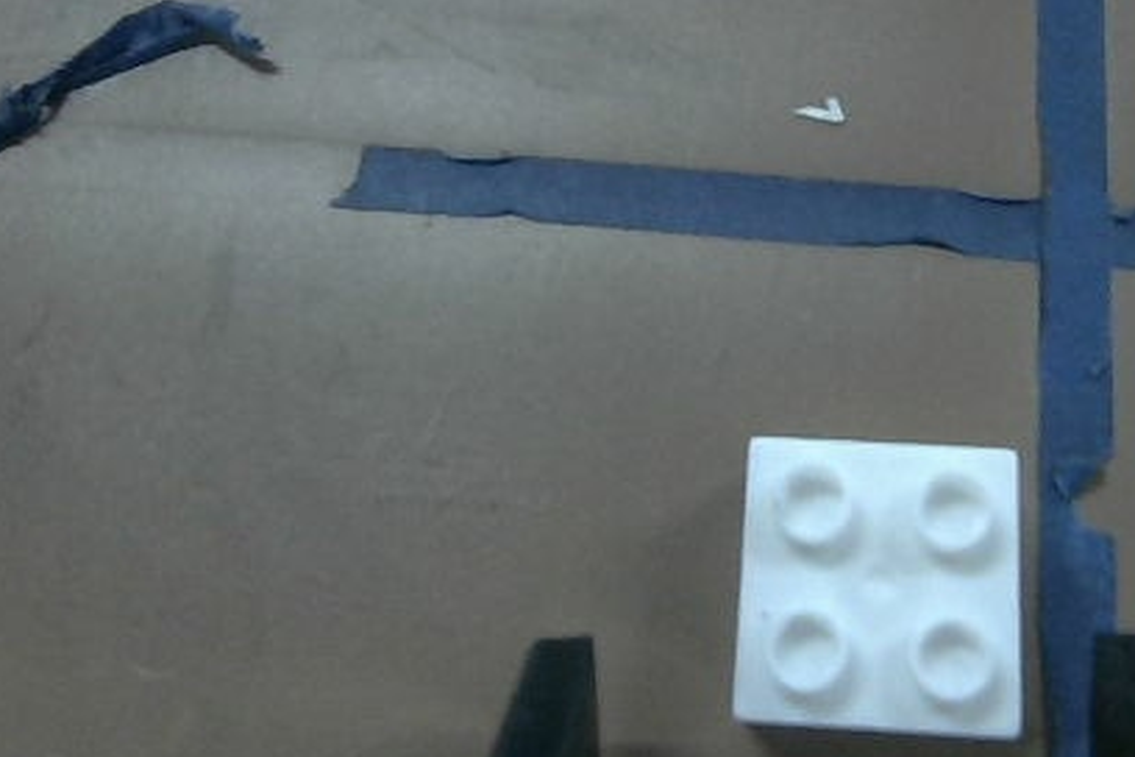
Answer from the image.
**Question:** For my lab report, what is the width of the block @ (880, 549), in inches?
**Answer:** 1.2 inches.

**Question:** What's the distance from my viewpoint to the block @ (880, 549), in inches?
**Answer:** 5.8 inches.

